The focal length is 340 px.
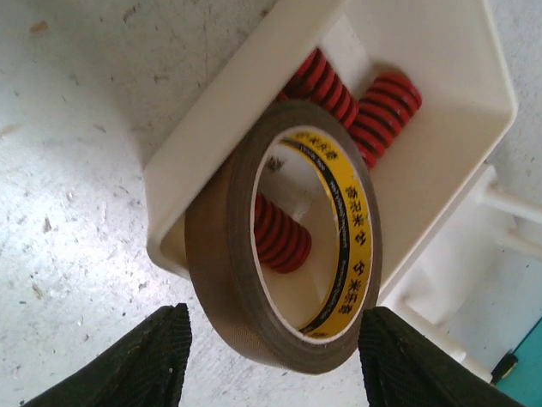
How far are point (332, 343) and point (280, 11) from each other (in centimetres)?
13.8

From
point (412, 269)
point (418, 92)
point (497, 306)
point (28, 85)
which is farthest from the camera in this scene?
point (497, 306)

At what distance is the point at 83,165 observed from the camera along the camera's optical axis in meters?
0.14

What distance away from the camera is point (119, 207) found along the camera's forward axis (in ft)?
0.52

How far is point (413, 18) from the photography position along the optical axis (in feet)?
0.49

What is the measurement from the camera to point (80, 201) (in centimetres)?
14.8

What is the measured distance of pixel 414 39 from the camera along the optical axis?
6.22 inches

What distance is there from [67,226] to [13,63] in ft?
0.22

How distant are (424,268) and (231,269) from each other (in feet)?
0.77

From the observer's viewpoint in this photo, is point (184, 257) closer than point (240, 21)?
Yes

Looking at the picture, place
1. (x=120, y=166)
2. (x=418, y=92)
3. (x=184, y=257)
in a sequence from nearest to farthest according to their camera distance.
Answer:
(x=184, y=257), (x=120, y=166), (x=418, y=92)

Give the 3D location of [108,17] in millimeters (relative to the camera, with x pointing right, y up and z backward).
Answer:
(-63, 72, -130)

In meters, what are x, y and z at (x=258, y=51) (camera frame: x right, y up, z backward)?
(-0.005, 0.059, -0.131)

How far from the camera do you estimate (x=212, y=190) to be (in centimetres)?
9.8

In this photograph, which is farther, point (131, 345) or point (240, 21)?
point (240, 21)

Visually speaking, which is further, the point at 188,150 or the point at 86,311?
the point at 86,311

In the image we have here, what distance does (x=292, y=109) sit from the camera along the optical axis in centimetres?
12.0

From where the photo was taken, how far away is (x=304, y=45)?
0.10 metres

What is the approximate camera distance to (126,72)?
5.47 inches

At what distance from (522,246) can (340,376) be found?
20.8cm

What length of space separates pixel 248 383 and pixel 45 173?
19.6 centimetres

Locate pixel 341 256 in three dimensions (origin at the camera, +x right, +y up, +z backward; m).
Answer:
(0.034, -0.026, -0.162)
